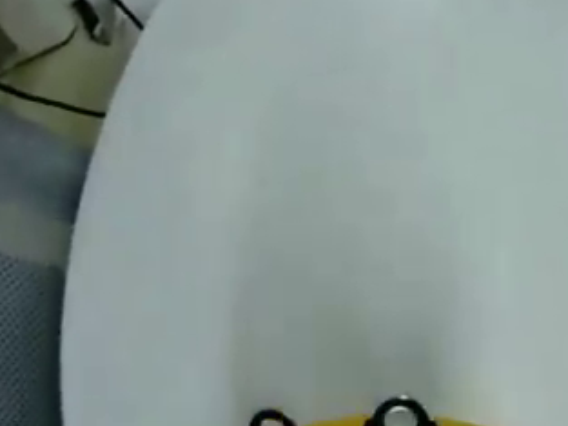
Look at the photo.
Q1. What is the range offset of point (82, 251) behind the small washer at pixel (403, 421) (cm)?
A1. 6.6

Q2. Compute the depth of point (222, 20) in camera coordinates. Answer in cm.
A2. 21.7

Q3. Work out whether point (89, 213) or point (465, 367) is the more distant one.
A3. point (89, 213)

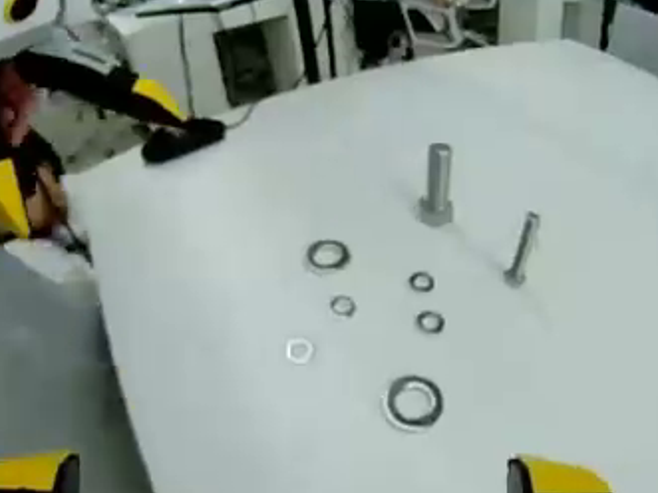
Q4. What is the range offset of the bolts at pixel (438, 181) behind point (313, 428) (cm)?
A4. 10.0

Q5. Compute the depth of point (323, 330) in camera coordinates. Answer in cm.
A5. 27.6

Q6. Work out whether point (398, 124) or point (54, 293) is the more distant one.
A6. point (398, 124)

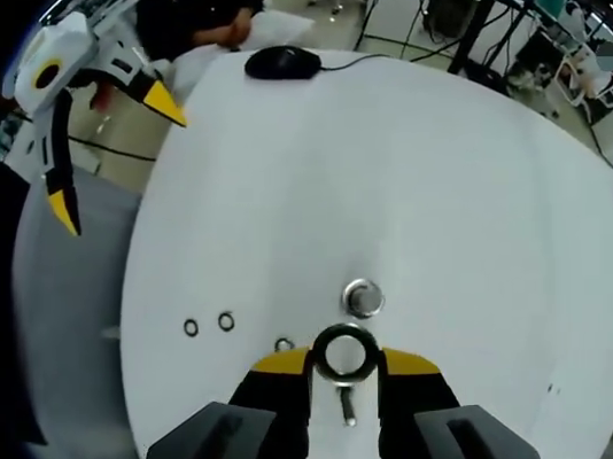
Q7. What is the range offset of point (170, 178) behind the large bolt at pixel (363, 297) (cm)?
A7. 11.6

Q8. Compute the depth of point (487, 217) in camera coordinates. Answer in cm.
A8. 22.2

